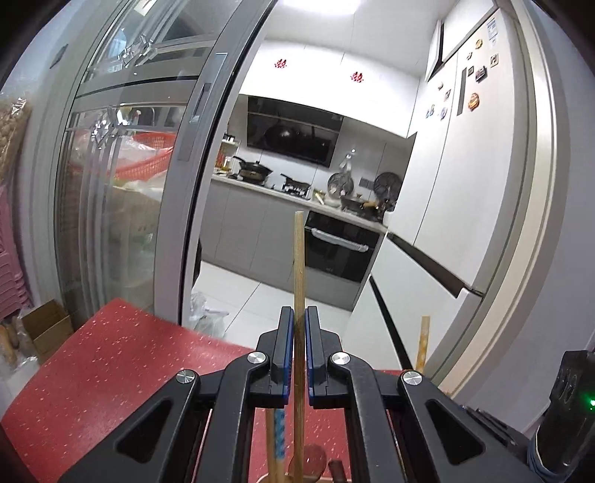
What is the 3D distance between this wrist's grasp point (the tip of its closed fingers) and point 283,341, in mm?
44

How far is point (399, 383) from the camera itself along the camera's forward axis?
0.062 meters

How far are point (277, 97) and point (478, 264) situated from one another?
1.926 m

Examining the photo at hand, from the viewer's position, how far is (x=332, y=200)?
209.1cm

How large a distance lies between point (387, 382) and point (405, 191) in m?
1.195

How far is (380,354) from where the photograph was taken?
74.6 cm

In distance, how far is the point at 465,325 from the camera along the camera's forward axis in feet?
1.314

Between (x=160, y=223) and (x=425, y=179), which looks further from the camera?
(x=425, y=179)

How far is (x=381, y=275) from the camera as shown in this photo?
107.9 centimetres

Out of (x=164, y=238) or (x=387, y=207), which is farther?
(x=387, y=207)

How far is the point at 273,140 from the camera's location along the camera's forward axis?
80.32 inches

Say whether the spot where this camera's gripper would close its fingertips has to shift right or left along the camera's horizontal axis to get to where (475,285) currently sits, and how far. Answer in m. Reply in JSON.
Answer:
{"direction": "right", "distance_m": 0.373}

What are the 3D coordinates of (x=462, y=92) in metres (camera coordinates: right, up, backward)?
(0.608, 0.604, -0.527)

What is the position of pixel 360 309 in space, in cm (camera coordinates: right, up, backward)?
(34.2, -31.4, -123.9)

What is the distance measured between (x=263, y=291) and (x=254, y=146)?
1.417 meters

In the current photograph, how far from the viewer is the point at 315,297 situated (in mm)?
1903

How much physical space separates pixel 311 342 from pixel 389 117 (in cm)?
201.5

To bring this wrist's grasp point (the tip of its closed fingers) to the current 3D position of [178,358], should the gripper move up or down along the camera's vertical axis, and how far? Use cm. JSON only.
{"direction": "down", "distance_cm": 17.0}

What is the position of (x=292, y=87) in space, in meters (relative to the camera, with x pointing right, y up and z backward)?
(-0.067, 1.421, -1.582)

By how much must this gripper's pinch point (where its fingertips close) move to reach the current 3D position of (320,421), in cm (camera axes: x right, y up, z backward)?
(3.8, -26.6, -19.9)

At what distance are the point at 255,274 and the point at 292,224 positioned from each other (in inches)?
21.33

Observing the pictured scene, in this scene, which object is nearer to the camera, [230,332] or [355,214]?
[230,332]

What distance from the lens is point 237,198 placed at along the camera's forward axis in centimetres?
178.6

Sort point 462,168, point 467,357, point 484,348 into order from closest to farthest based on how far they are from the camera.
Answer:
point 484,348 < point 467,357 < point 462,168

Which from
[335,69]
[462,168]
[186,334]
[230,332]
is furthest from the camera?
[335,69]

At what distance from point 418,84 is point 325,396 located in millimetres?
2296

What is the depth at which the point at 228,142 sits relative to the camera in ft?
6.702
